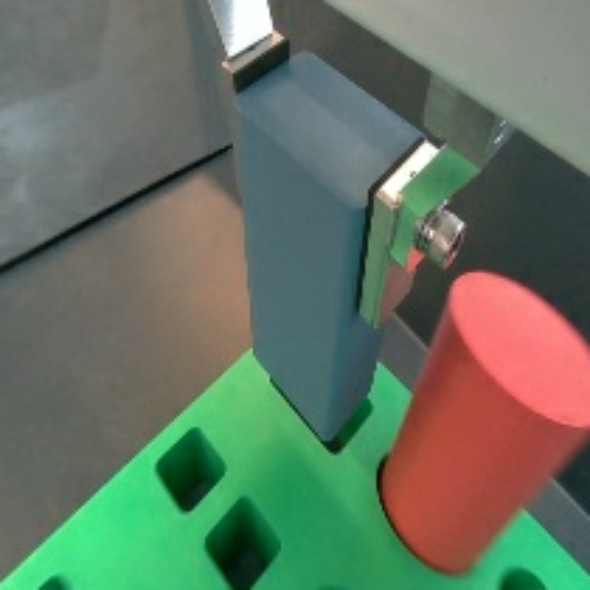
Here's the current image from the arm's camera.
The camera is separated from the spot at (74, 220) by 35.9 cm.
A string stretched from the spot at (35, 57) to the spot at (538, 487) would measure 40.5 cm.
In the real scene, the spot at (462, 130) and the spot at (74, 220) are separated by 34.1 cm, point to point.
Between the spot at (487, 259) and the spot at (35, 57), the one that comes first in depth is the spot at (487, 259).
The distance between the lens and the spot at (521, 566) is 20.3 cm.
The estimated depth of the spot at (147, 158) from the camera is 39.3 cm.
Measured from the camera, the closer of the spot at (538, 487) and the spot at (462, 130) is the spot at (462, 130).
